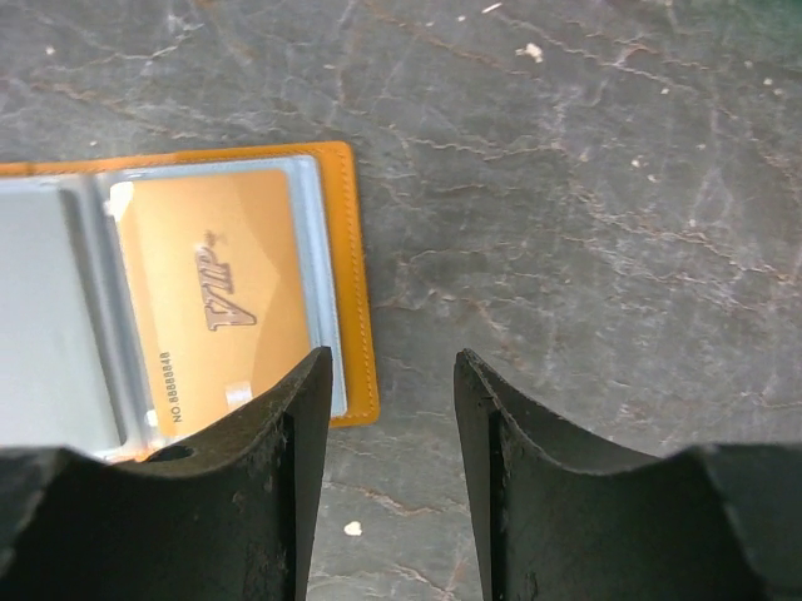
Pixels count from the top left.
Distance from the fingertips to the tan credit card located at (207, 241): 7.4cm.
